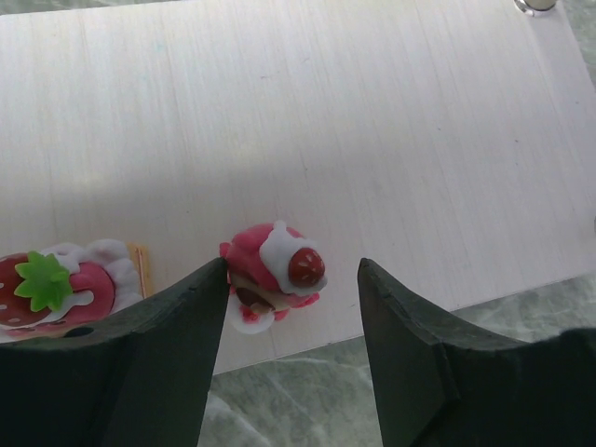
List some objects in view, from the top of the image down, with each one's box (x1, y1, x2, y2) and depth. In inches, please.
- strawberry cake toy: [220, 221, 327, 334]; 5.2 in
- strawberry cake toy: [0, 239, 142, 343]; 4.2 in

